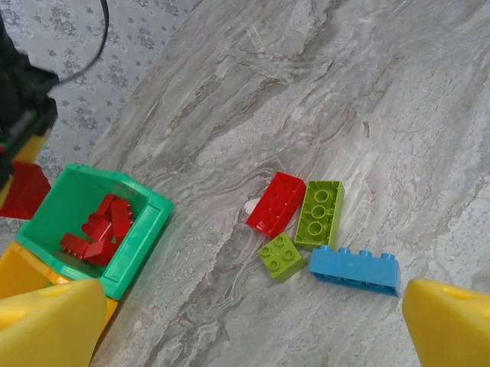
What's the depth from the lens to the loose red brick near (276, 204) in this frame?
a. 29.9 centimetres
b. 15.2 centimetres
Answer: a.
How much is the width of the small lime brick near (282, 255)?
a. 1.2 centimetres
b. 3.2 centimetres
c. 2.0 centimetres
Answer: b.
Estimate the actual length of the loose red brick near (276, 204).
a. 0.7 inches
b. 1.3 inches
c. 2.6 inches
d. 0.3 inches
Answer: c.
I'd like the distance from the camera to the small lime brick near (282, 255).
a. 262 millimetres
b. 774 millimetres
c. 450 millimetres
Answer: a.
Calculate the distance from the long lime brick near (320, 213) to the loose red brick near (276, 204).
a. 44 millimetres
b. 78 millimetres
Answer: a.
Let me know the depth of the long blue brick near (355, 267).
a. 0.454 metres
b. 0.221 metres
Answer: b.
